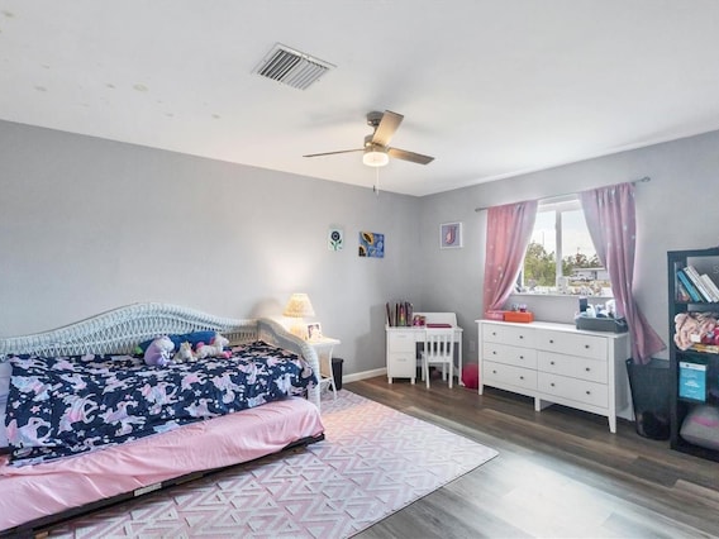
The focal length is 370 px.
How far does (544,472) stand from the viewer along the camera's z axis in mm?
2541

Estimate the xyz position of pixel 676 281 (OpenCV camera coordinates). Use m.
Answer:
(2.49, 0.09, 2.97)

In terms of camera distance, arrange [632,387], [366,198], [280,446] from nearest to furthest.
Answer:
[280,446], [632,387], [366,198]

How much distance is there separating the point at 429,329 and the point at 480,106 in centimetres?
269

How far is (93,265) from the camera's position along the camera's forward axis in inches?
123

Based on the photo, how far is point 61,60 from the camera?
202cm

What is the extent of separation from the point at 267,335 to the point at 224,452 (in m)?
1.44

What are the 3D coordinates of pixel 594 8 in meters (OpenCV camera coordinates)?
(1.04, -1.15, 1.67)

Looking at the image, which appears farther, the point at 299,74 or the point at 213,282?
the point at 213,282

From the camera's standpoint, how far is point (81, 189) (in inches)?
121

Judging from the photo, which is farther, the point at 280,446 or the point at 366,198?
the point at 366,198

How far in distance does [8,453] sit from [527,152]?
4387 mm

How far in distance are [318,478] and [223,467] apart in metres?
0.63

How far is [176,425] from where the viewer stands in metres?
2.40

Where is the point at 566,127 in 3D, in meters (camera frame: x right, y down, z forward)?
(1.63, -1.12, 2.97)

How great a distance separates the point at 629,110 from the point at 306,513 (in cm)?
339

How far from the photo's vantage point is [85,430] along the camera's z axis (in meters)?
2.11

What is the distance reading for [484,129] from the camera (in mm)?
3028

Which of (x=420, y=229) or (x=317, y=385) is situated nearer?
(x=317, y=385)

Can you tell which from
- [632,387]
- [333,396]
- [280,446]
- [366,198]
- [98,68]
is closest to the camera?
[98,68]

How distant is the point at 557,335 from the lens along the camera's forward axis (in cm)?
354

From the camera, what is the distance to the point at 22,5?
161 cm

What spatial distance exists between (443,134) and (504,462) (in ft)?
8.41
